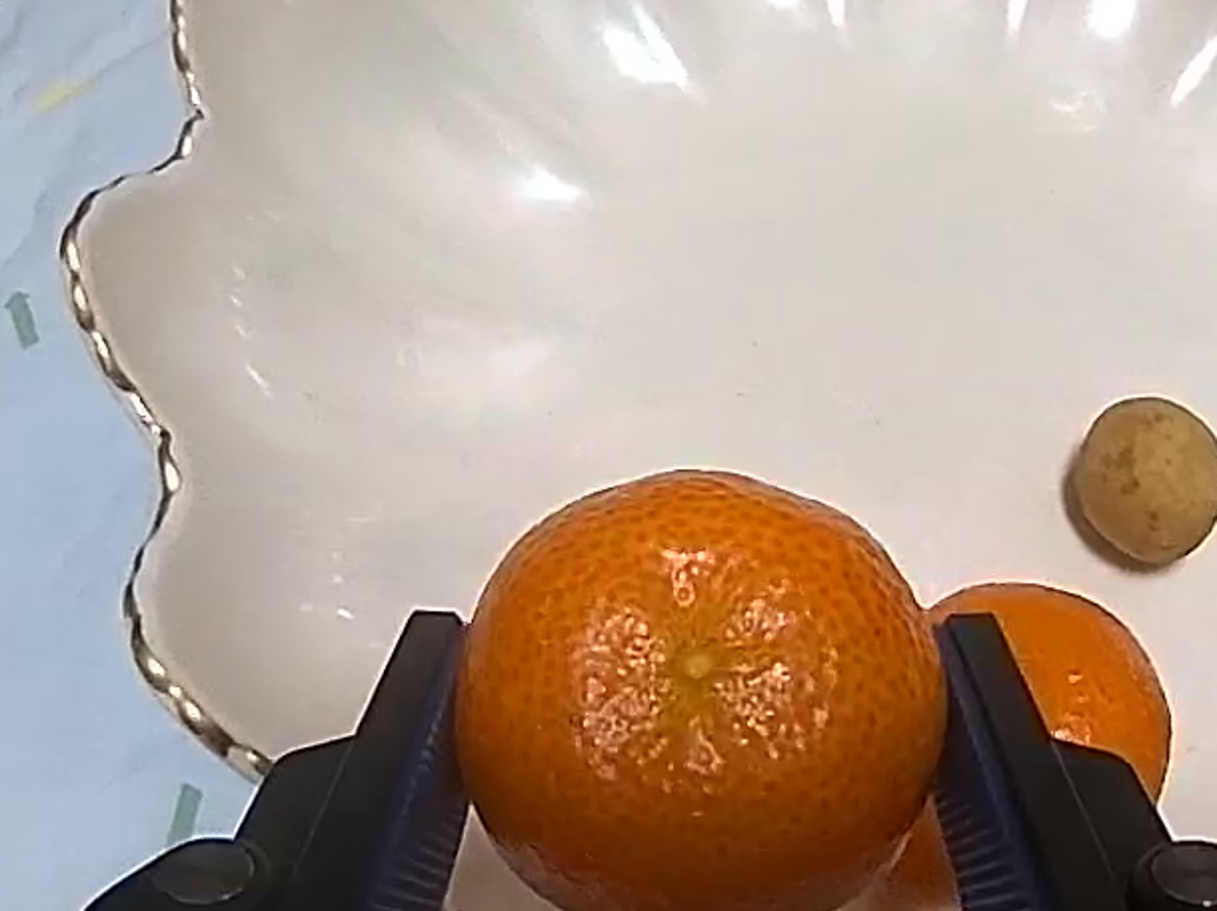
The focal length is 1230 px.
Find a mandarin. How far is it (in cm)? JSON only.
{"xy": [696, 672], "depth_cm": 9.6}
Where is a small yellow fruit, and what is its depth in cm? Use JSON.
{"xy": [1152, 466], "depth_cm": 19.1}
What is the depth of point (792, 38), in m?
0.26
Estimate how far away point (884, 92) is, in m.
0.26
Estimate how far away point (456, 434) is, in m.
0.21
